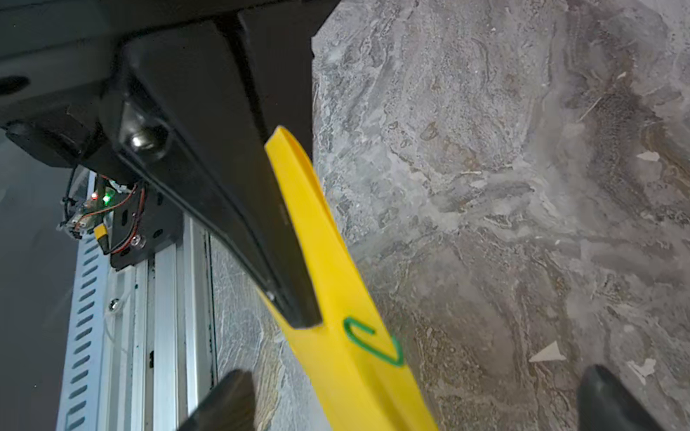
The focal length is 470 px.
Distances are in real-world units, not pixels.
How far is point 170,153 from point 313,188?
34 mm

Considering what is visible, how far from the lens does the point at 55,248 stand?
1.748ft

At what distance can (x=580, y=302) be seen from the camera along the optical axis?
0.273m

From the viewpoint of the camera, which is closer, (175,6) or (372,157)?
(175,6)

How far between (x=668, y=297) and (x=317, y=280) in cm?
22.8

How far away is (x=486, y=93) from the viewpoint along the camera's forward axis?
13.80 inches

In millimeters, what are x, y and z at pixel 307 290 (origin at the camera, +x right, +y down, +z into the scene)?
(-8, 16, 125)

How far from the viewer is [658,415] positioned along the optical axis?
239 mm

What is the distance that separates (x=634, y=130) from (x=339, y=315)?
265 mm

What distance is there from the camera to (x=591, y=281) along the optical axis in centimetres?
27.3

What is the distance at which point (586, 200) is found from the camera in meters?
0.288

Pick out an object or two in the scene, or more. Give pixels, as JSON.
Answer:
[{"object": "green paperclip", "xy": [375, 341]}]

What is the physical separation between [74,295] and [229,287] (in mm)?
174

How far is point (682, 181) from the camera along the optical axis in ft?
0.858

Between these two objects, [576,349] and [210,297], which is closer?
[576,349]

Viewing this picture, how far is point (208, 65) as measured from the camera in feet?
0.345

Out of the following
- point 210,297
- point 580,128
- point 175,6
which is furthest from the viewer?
point 210,297

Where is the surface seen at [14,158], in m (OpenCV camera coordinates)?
(-0.394, -0.072, 0.641)
